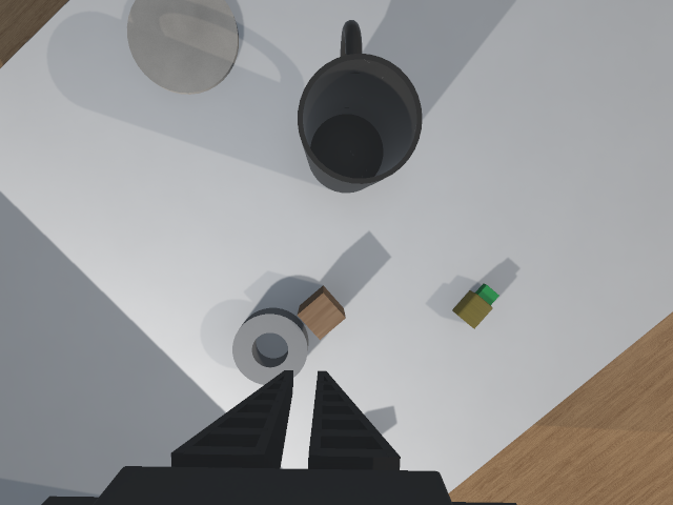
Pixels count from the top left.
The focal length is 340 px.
What's the range from the camera to the coaster at (183,42), in m? Reply in plain English.
=> From the lens, the coaster at (183,42) is about 0.283 meters away.
What's the range from the camera to the mug at (358,118), in m? Reply in plain English.
=> From the lens, the mug at (358,118) is about 0.296 meters away.
What's the range from the camera to the plug at (475,305), in m? Reply in plain English.
=> From the lens, the plug at (475,305) is about 0.308 meters away.
